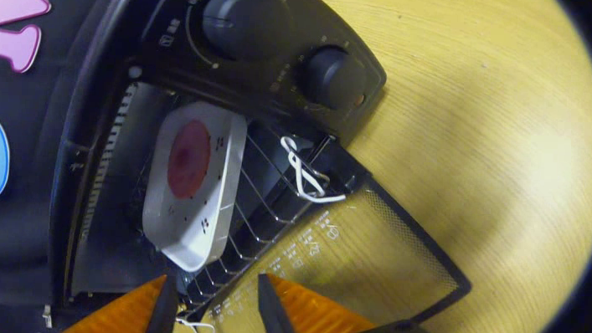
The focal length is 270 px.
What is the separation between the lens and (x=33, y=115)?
1.225ft

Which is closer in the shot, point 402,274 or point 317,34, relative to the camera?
point 317,34

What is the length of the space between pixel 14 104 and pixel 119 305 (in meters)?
0.601

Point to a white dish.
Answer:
(200, 223)

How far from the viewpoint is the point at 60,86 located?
1.279 feet

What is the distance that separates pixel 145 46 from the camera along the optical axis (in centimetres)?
7.7

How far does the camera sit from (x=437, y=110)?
182 millimetres

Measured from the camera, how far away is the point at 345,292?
0.643 ft

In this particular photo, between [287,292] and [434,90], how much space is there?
0.185 meters

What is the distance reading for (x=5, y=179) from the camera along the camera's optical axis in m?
0.378

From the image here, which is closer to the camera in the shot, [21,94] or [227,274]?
[227,274]

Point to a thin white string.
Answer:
(193, 327)

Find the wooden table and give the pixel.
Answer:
(495, 106)

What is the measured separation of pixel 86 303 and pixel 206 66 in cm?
26.6

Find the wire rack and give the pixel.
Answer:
(259, 215)

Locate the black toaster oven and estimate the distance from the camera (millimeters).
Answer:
(259, 31), 92 millimeters

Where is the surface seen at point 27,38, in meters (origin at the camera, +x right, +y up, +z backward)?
(-0.502, 0.312, -0.284)

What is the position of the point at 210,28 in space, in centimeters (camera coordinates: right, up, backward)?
(-2.7, 5.8, -8.4)

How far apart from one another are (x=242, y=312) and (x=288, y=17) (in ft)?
0.971

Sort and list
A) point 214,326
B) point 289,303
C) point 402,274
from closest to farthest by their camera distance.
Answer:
1. point 289,303
2. point 402,274
3. point 214,326

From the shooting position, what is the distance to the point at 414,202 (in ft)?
0.610

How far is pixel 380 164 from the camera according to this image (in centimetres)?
21.1
